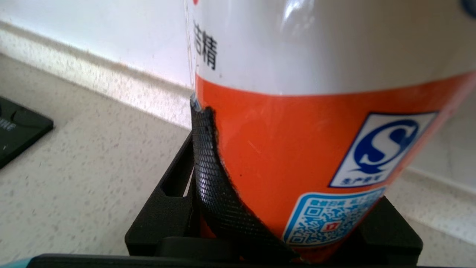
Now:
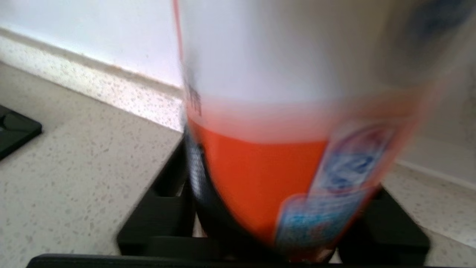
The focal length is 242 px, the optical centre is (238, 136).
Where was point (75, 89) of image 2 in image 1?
[81, 84]
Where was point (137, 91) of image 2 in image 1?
[143, 89]
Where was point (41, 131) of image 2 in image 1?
[53, 127]
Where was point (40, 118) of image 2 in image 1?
[50, 113]
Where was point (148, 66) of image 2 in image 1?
[154, 65]
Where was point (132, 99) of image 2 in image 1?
[138, 95]
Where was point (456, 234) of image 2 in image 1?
[429, 221]
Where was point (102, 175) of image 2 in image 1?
[115, 169]
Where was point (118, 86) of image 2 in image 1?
[125, 83]
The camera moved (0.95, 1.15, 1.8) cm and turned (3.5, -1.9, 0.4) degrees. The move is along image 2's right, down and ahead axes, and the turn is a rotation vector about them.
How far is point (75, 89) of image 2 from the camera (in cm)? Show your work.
Same point in image 1: (81, 84)
Lens distortion: small
With the camera's turn undone = (81, 84) rotated by (-3.5, 1.9, -0.4) degrees = (93, 101)
Parallax in x = 93 - 75 = 18 px
Pixels from centre = 93 - 238 = -145 px
Depth = (focal length * move right - pixels from centre * move ahead) / parallax = (242 * 0.95 - (-145) * 1.8) / 18 = (229.9 - (-261)) / 18 = 490.9 / 18 = 27.3 cm
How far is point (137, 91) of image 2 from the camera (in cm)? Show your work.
Same point in image 1: (143, 89)
Lens distortion: small
With the camera's turn undone = (143, 89) rotated by (-3.5, 1.9, -0.4) degrees = (153, 105)
Parallax in x = 153 - 137 = 16 px
Pixels from centre = 153 - 238 = -85 px
Depth = (focal length * move right - pixels from centre * move ahead) / parallax = (242 * 0.95 - (-85) * 1.8) / 16 = (229.9 - (-153)) / 16 = 382.9 / 16 = 23.9 cm
